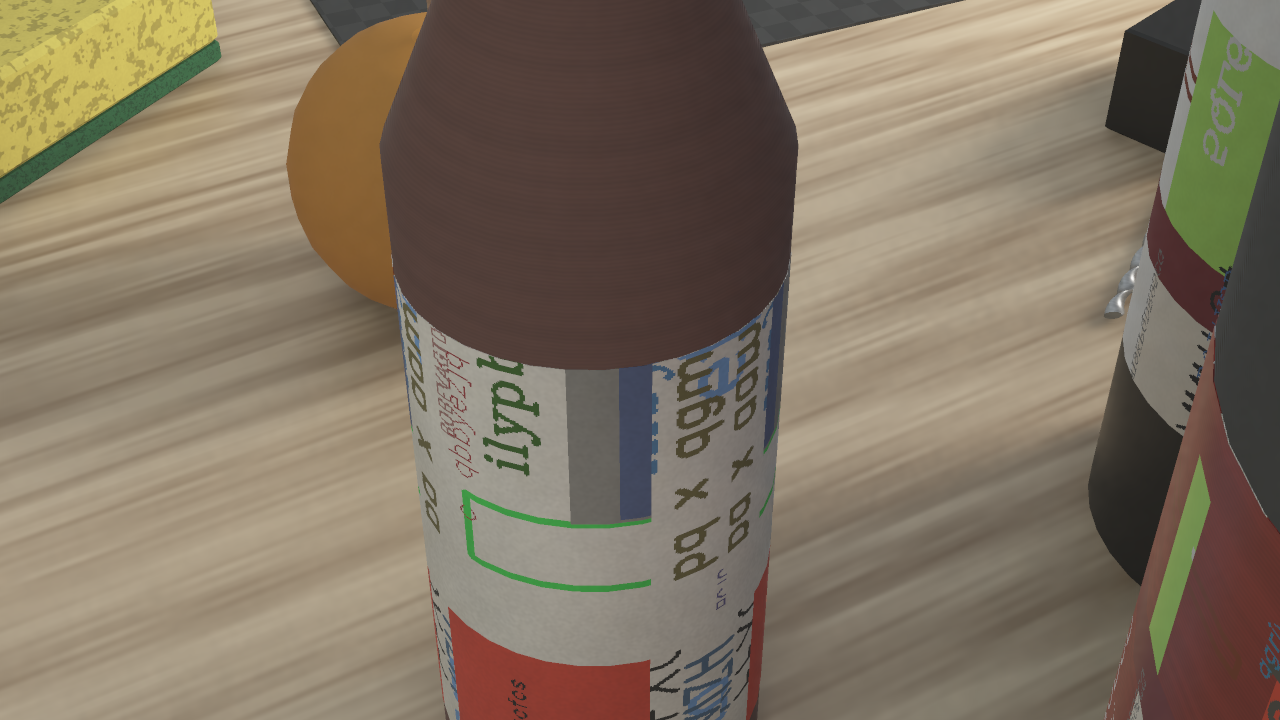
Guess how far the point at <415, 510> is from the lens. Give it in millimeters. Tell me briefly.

Depth: 343 millimeters.

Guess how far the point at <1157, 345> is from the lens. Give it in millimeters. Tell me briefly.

Depth: 302 millimeters.

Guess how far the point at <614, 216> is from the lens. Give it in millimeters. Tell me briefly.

Depth: 200 millimeters.

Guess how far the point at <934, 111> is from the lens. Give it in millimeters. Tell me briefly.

Depth: 467 millimeters.

